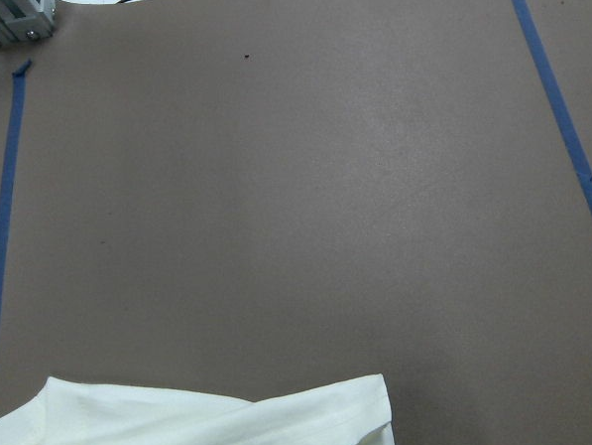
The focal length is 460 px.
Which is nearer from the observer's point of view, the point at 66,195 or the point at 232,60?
the point at 66,195

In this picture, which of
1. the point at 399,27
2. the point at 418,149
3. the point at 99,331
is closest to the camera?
the point at 99,331

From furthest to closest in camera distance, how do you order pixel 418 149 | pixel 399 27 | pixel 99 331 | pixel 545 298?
pixel 399 27 > pixel 418 149 > pixel 99 331 > pixel 545 298

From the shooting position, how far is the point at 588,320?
0.872ft

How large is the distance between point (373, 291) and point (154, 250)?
14.7cm

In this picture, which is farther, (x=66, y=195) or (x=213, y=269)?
(x=66, y=195)

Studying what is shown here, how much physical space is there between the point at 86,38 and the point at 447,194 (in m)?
0.315

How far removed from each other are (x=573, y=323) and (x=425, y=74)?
0.640 feet

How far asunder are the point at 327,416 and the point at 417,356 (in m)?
0.063

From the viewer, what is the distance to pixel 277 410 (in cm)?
26.3

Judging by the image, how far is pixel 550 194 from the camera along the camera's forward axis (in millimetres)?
295

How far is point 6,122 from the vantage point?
0.360 metres

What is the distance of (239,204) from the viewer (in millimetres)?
315

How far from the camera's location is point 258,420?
0.863 ft

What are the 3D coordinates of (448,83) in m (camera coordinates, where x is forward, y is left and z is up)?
(0.332, -0.111, 0.101)

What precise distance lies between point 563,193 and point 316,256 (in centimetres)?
16.6

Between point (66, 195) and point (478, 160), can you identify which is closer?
point (478, 160)

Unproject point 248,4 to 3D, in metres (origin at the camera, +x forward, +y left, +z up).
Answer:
(0.378, 0.039, 0.180)

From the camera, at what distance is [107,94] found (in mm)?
359

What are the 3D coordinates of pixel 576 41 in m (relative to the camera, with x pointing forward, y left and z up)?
(0.334, -0.208, 0.134)

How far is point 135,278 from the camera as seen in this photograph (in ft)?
0.997

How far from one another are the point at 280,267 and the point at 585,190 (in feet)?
0.671

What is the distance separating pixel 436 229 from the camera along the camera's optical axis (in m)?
0.295
